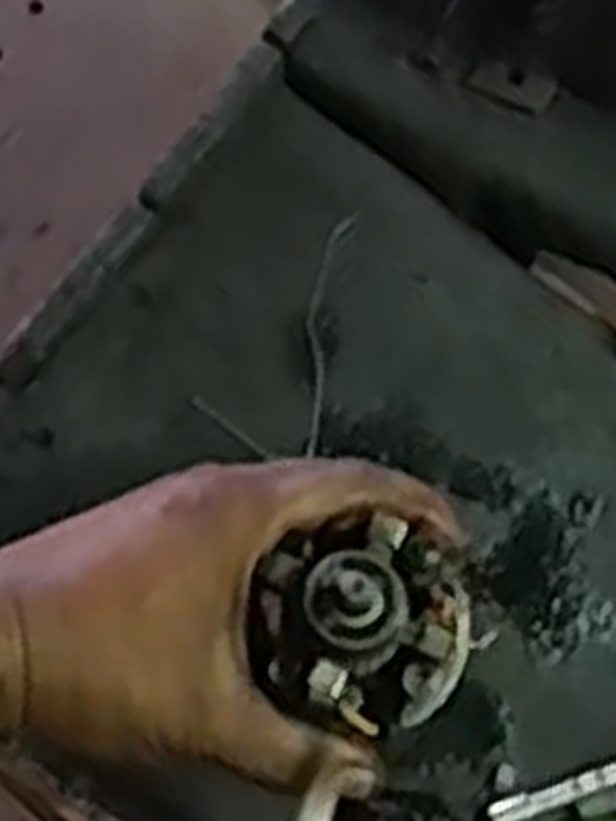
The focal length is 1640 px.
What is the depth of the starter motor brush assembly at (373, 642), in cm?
50.3
